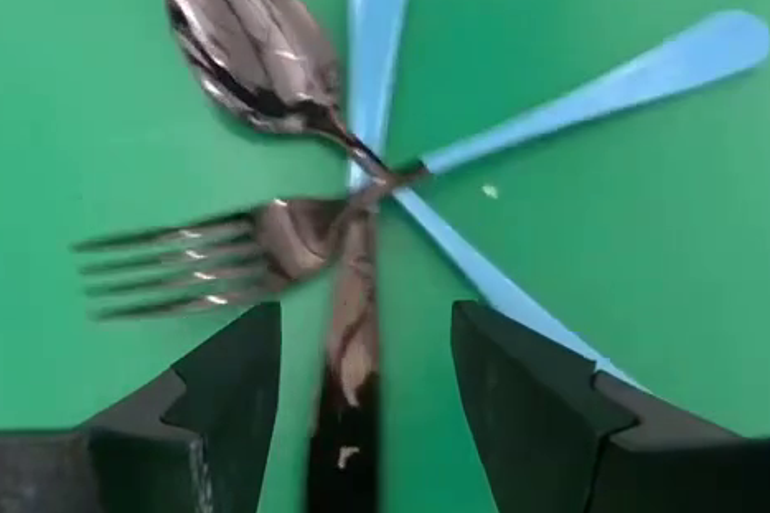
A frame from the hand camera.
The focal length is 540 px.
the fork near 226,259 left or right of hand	left
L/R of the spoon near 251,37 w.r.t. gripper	left
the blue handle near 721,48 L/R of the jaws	right
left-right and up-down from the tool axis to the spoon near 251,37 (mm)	32 to the left, 58 up
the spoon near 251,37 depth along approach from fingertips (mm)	75
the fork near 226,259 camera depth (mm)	150
